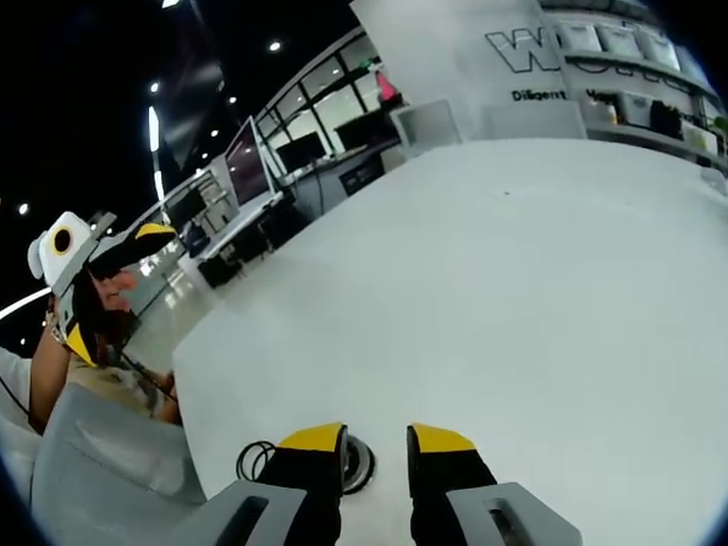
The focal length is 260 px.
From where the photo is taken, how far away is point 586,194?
0.953 feet

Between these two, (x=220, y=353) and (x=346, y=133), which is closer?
(x=220, y=353)

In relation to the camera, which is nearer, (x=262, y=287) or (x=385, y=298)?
(x=385, y=298)

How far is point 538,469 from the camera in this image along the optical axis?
90 millimetres

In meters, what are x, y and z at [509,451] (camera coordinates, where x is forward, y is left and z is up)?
(0.109, -0.088, -0.106)

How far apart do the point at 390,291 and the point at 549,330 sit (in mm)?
177

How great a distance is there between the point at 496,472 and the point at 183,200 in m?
3.81

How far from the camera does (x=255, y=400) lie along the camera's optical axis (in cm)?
23.4

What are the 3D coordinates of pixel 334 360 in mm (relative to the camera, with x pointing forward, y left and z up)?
(240, 30, -85)

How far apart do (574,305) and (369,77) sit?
11.951 ft

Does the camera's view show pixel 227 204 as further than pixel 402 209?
Yes

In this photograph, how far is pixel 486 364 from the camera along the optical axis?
16.9 centimetres

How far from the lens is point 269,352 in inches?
11.61

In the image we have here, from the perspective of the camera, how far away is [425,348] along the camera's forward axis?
0.680ft

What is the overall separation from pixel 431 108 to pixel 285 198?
4.298 ft

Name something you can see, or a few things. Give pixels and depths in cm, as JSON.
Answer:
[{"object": "wheel", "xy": [356, 461], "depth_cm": 12.9}]

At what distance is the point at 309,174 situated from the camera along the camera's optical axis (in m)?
2.26

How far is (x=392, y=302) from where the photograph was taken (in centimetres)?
27.6
